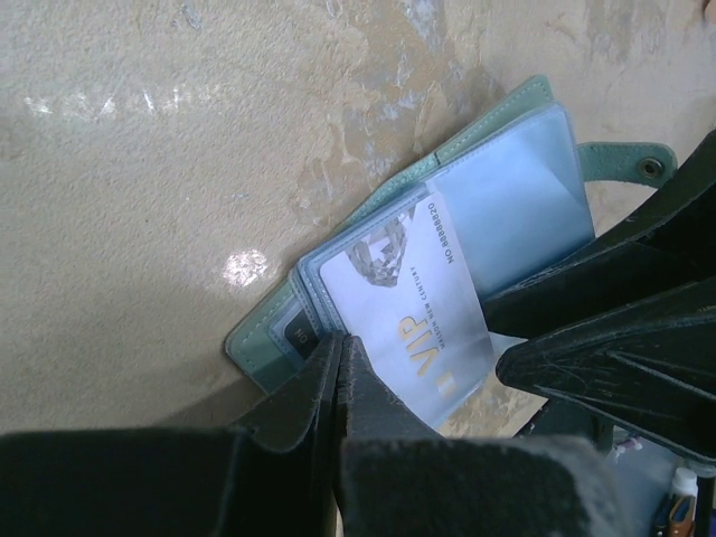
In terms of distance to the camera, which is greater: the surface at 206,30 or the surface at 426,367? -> surface at 426,367
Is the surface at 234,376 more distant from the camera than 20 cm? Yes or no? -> no
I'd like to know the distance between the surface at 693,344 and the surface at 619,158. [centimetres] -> 9
